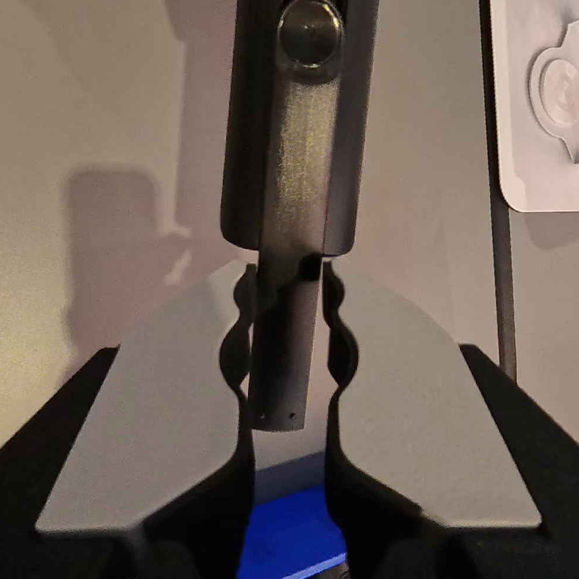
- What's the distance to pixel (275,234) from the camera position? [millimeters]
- 142mm
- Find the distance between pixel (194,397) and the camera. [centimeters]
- 8.4cm
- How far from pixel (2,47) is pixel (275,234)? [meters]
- 0.226m
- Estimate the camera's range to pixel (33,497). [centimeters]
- 6.7cm
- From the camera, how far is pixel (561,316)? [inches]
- 18.5in
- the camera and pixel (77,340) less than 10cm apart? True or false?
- false
